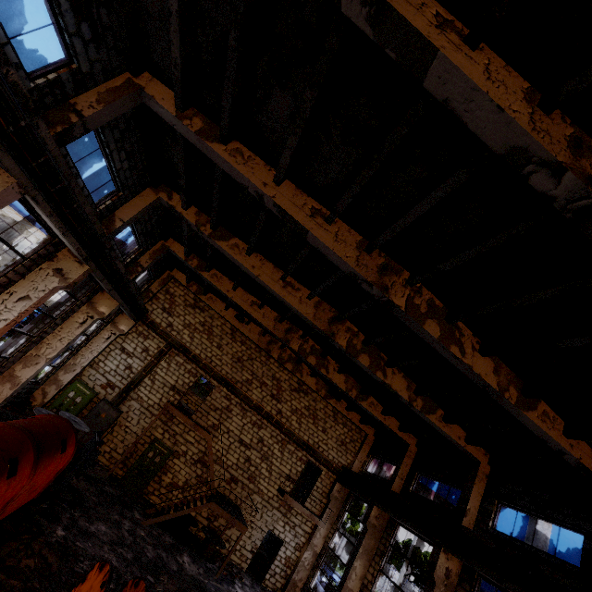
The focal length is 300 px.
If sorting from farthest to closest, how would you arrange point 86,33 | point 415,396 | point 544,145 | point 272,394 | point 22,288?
point 272,394 → point 415,396 → point 22,288 → point 86,33 → point 544,145

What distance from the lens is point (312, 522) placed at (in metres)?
18.1

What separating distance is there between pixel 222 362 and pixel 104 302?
7838 mm

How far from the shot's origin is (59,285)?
9.48 metres

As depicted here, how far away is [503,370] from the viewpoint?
838cm

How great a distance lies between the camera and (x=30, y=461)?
25.0ft

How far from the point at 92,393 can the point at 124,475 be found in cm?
464

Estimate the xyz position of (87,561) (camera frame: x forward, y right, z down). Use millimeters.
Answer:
(9008, -6348, 8065)

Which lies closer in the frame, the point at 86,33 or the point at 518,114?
the point at 518,114

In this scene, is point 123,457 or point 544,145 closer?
point 544,145

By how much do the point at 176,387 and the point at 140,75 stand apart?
15.6 meters

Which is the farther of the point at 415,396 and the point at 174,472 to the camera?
the point at 174,472

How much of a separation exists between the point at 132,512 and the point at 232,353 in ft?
30.0

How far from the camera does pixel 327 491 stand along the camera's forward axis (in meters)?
18.9

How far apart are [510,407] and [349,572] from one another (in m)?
11.6

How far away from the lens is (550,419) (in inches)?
330

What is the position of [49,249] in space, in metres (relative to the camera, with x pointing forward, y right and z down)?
(9.30, -7.75, -1.47)

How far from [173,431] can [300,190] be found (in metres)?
15.9

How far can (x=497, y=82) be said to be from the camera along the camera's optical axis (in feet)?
12.6

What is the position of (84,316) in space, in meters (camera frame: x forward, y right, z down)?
(13.37, -9.55, 0.94)

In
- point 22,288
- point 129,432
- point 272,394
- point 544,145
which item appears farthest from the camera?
point 272,394

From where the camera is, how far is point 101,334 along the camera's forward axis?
56.1 ft

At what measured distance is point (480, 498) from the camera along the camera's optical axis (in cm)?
1195
